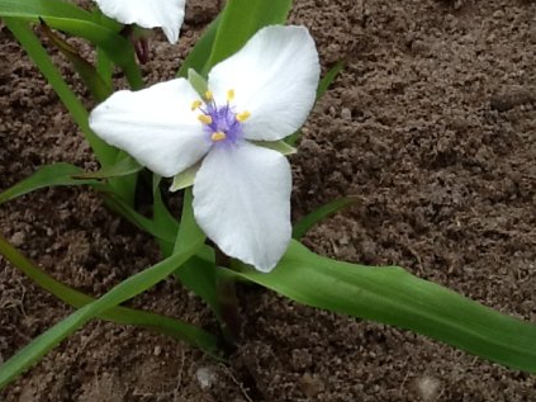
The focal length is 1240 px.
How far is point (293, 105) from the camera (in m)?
0.23
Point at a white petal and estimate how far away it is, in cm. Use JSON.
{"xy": [245, 202], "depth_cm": 23.0}
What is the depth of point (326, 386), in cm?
28.3
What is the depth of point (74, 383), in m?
0.29
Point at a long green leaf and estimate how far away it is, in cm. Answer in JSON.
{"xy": [77, 296], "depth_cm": 25.3}
